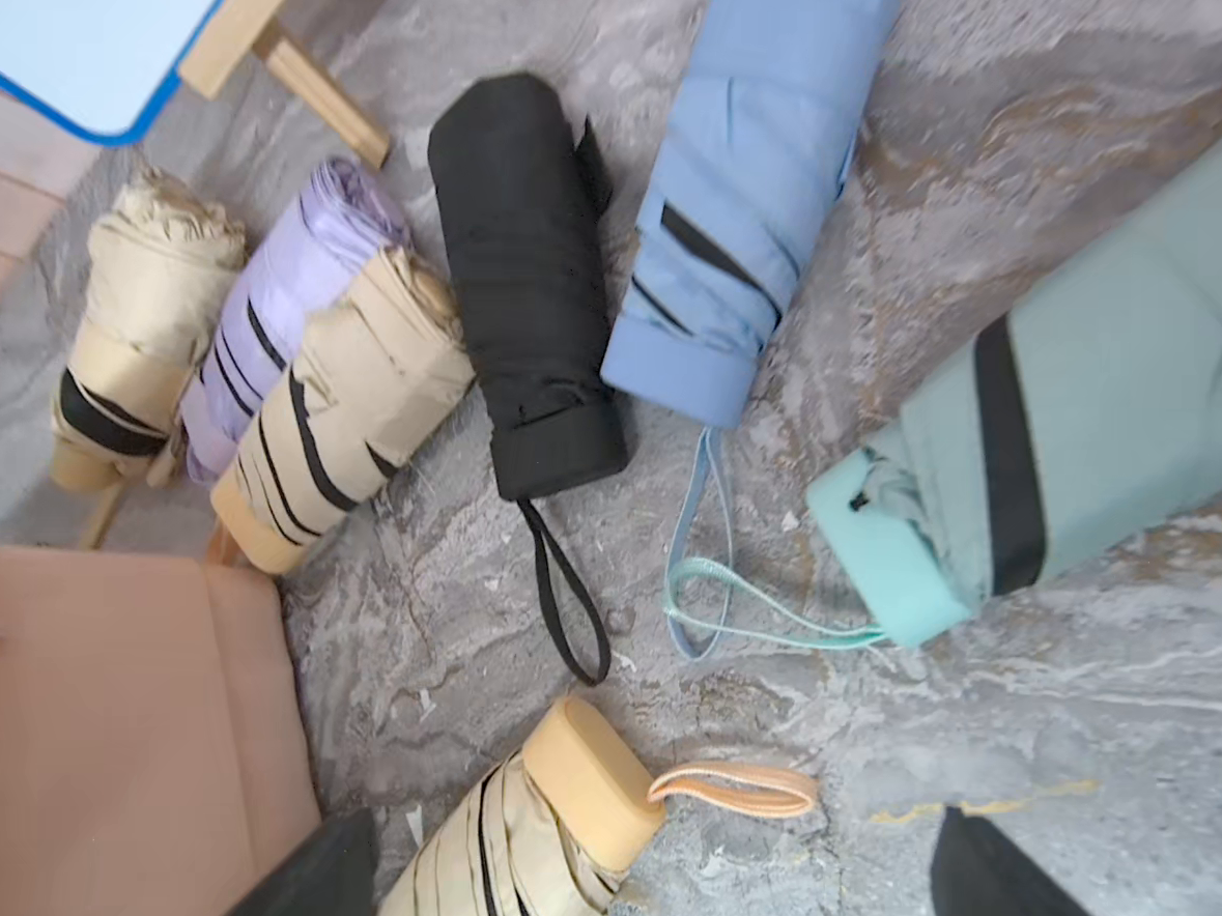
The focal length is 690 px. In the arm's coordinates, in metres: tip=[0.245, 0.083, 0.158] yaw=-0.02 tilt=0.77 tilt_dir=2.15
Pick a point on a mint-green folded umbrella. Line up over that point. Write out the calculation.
Mint-green folded umbrella: pixel (1214, 330)
Going straight down, the gripper lands at: (880, 695)
Error right in the image: about 0.085 m
Error up in the image: about 0.088 m
Image right, in the arm's axes = (cos(yaw), sin(yaw)) = (cos(-0.02), sin(-0.02)) = (1.000, -0.020)
Image up, in the arm's axes = (-sin(yaw), cos(yaw)) = (0.020, 1.000)
Move = error right * image right + error up * image up = 0.085 * (1.000, -0.020) + 0.088 * (0.020, 1.000) = (0.087, 0.086) m
Target = tip + move = (0.245, 0.083) + (0.087, 0.086) = (0.332, 0.169) m
Length of the move = sqrt(0.087^2 + 0.086^2) = 0.122 m
Lined up before the move (within 0.02 m)? 0.122 >= 0.02, so no
